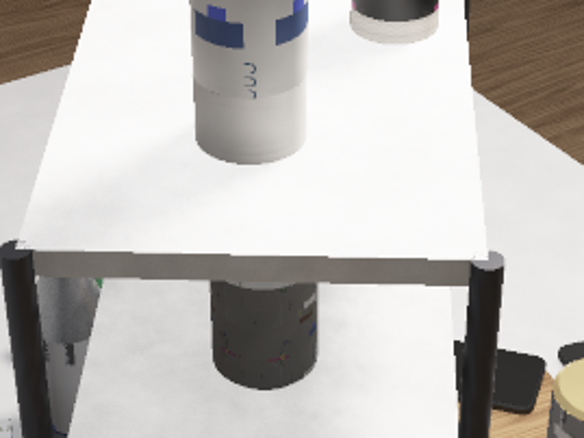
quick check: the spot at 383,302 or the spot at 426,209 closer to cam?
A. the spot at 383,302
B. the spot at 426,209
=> B
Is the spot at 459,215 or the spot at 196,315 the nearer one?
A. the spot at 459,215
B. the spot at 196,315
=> A
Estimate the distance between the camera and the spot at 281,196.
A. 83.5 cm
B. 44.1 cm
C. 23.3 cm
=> A
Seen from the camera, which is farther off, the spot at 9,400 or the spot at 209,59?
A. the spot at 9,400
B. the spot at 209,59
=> A
